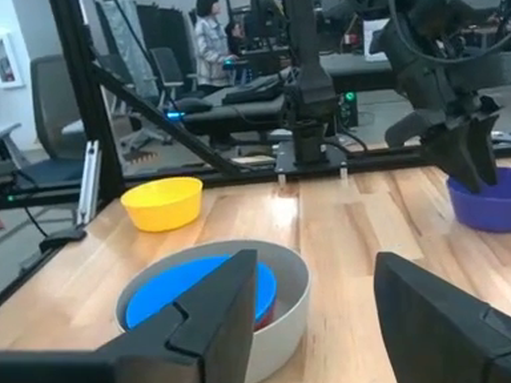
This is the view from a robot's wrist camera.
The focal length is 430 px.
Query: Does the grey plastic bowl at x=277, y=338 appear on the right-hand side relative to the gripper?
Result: no
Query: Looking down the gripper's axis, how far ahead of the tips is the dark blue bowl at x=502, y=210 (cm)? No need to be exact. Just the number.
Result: 35
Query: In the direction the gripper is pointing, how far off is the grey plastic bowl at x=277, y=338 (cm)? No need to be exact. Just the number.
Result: 15
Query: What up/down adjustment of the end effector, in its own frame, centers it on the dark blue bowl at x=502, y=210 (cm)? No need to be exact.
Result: down by 13
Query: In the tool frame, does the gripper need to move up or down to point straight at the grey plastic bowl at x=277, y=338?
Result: down
